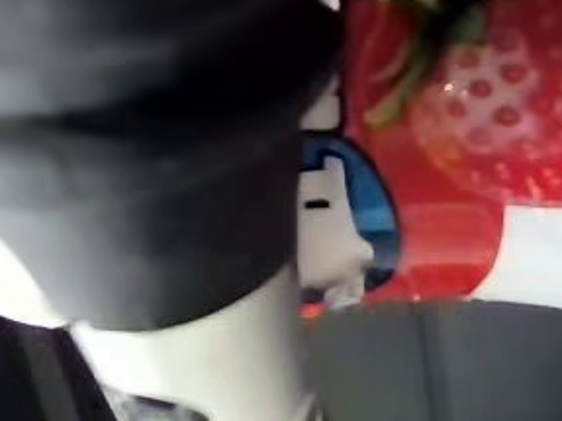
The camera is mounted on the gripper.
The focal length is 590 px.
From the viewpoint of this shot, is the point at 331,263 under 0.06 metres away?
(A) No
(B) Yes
(A)
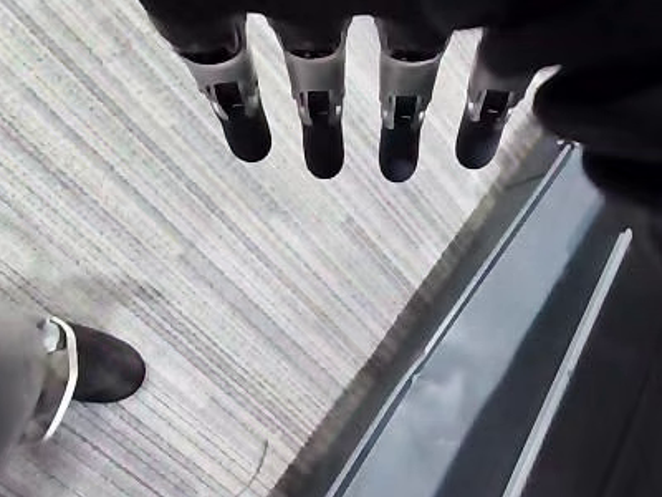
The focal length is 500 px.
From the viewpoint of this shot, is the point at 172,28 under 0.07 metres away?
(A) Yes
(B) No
(B)
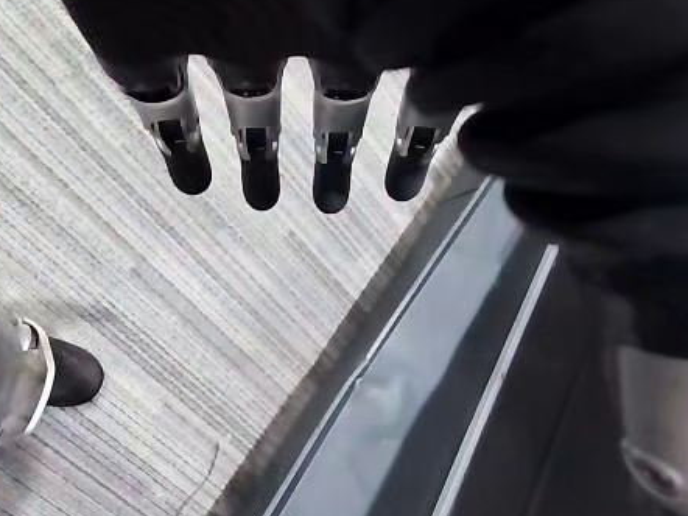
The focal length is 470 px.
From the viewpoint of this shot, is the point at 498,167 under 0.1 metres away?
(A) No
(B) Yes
(B)
